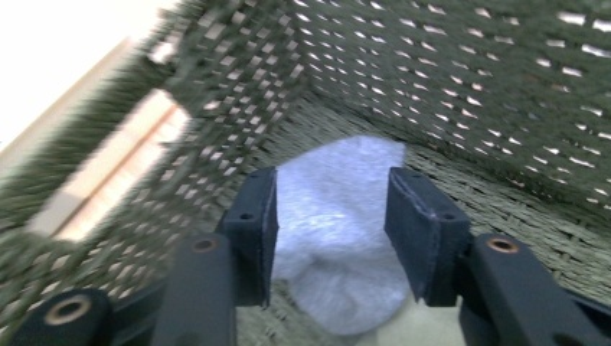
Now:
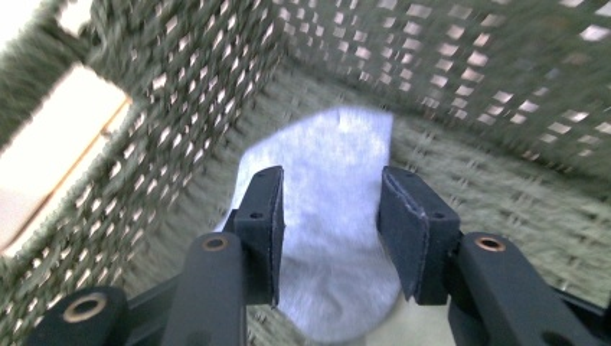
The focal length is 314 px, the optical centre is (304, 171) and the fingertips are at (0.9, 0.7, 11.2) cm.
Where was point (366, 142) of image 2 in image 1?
[383, 162]
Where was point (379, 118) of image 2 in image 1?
[393, 144]
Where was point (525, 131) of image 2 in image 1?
[514, 161]
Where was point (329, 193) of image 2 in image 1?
[353, 202]
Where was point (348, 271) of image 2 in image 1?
[363, 272]
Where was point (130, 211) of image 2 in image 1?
[170, 214]
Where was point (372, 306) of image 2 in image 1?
[385, 302]
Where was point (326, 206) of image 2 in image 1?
[352, 212]
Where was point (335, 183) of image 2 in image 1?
[357, 195]
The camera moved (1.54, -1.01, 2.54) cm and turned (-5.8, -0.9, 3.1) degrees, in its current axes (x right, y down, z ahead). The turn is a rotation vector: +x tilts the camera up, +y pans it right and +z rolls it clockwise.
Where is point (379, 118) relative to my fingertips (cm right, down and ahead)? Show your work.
Same point in image 1: (393, 144)
Lens distortion: small
With the camera's turn undone = (393, 144) rotated by (5.8, 0.9, -3.1) degrees = (397, 106)
Shift in x = 397 - 379 = 18 px
Pixels from centre = 397 - 304 = 93 px
Depth = (focal length · move right - pixels from centre · move ahead) / shift = (314 · 1.54 - 93 · 2.54) / 18 = (483.56 - 236.22) / 18 = 247.34 / 18 = 13.7 cm
Right of the camera = (x - centre x) · depth / focal length = (379 - 304) · 13.7 / 314 = 3.3 cm
Down from the camera = (y - centre y) · depth / focal length = (118 - 171) · 13.7 / 314 = -2.3 cm
From the fingertips = (right, down, depth) - fingertips = (3.3, -2.3, 13.7) - (0.9, 0.7, 11.2) = (2.4, -3.0, 2.5) cm
If I closed now, would that point be between the fingertips? no
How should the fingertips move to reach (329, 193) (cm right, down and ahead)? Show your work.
Same point in image 1: (353, 202)
Lens distortion: small
With the camera's turn undone = (353, 202) rotated by (5.8, 0.9, -3.1) degrees = (359, 167)
Shift in x = 359 - 329 = 30 px
Pixels from centre = 359 - 304 = 55 px
Depth = (focal length · move right - pixels from centre · move ahead) / shift = (314 · 1.54 - 55 · 2.54) / 30 = (483.56 - 139.7) / 30 = 343.86 / 30 = 11.5 cm
Right of the camera = (x - centre x) · depth / focal length = (329 - 304) · 11.5 / 314 = 0.9 cm
Down from the camera = (y - centre y) · depth / focal length = (193 - 171) · 11.5 / 314 = 0.8 cm
From the fingertips = (right, down, depth) - fingertips = (0.9, 0.8, 11.5) - (0.9, 0.7, 11.2) = (0.0, 0.1, 0.3) cm
If I closed now, would that point be between the fingertips? yes
